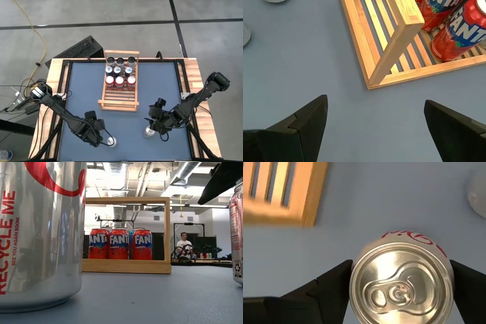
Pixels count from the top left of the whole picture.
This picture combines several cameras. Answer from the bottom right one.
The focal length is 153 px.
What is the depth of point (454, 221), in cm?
17.7
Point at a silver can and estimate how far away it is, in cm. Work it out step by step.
Position in the image: (400, 284)
Edge pixels: (351, 277), (454, 277)
Size in pixels = 454 − 351 = 103 px
Real size ≈ 5.8 cm
Depth = focal length × real size ÷ size in pixels = 153 × 5.8 ÷ 103 = 8.6 cm
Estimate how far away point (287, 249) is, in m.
0.222
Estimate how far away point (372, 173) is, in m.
0.183
